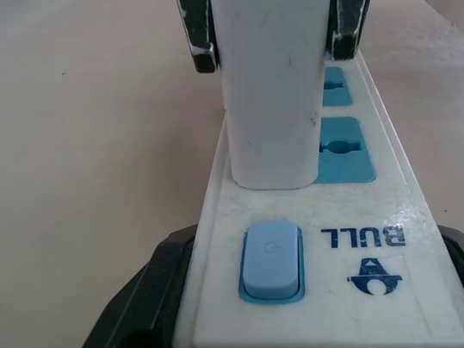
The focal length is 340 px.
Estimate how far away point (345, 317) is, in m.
0.06
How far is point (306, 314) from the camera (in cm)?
6.2
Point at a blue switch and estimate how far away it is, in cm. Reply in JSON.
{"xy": [272, 249], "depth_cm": 6.9}
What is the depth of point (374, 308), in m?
0.06
